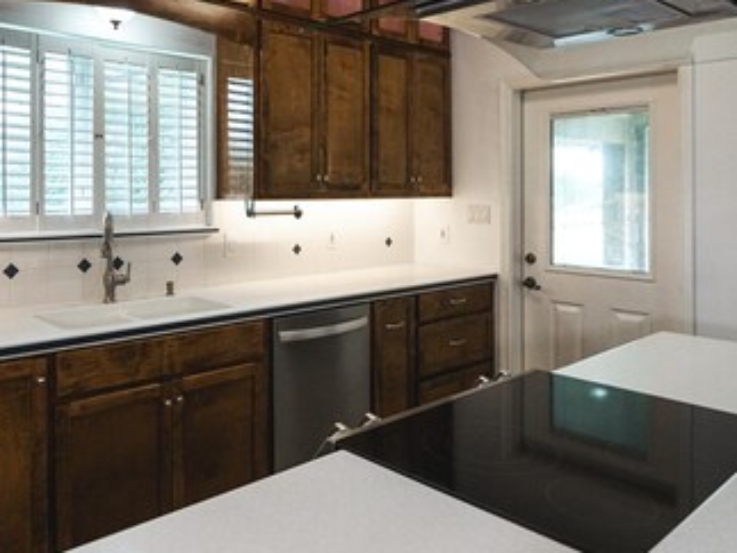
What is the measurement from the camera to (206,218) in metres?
3.24

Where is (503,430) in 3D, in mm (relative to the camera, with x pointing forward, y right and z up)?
(1532, 277, -327)

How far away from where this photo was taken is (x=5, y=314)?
2.50 m

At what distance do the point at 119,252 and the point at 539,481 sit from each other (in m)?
2.20

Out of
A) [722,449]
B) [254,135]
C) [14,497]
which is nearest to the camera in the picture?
[722,449]

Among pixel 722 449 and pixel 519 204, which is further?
pixel 519 204

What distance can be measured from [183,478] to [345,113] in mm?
1980

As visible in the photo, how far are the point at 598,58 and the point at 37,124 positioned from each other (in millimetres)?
2465

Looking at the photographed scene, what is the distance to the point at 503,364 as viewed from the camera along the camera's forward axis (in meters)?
4.20

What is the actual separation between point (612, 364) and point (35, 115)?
86.3 inches

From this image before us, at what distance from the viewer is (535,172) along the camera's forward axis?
413 centimetres

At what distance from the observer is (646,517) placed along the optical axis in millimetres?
1149

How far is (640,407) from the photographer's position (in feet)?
5.59

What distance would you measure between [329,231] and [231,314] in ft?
4.50

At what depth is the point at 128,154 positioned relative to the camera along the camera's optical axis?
2.87 metres

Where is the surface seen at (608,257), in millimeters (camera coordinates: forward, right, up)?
(3919, 1249, 103)

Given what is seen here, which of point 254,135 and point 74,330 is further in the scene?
point 254,135

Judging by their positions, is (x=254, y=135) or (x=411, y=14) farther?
(x=254, y=135)

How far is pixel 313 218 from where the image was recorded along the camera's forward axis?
3.85m

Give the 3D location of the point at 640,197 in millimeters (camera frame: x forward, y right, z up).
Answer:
(3798, 1366, 404)

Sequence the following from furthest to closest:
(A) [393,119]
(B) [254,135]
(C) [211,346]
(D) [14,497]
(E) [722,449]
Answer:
(A) [393,119], (B) [254,135], (C) [211,346], (D) [14,497], (E) [722,449]

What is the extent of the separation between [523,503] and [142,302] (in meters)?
2.20

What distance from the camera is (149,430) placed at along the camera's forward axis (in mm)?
2418
